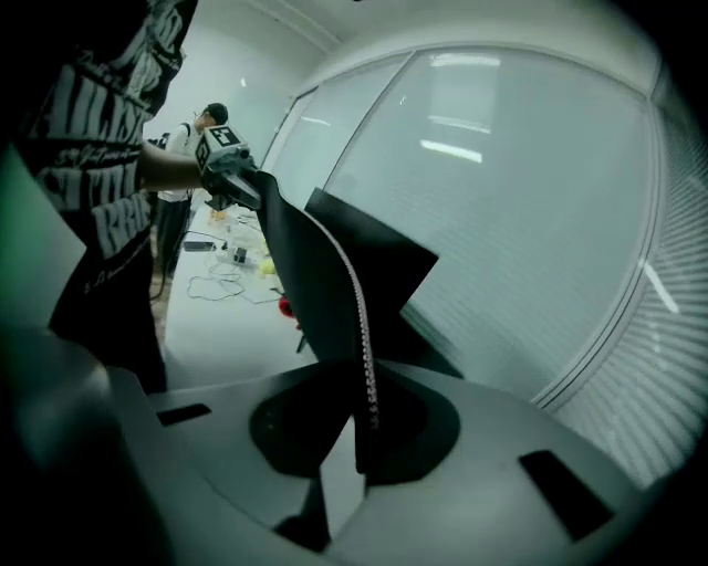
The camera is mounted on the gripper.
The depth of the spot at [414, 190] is 53.8 centimeters.
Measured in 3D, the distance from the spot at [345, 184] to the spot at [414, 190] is 39.4 centimeters.
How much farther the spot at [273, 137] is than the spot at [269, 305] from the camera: 140.1 centimeters.
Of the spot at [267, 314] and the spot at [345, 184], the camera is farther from the spot at [345, 184].
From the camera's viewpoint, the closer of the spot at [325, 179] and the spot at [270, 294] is the spot at [270, 294].
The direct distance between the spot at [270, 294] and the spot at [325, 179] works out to 71.4 centimeters.
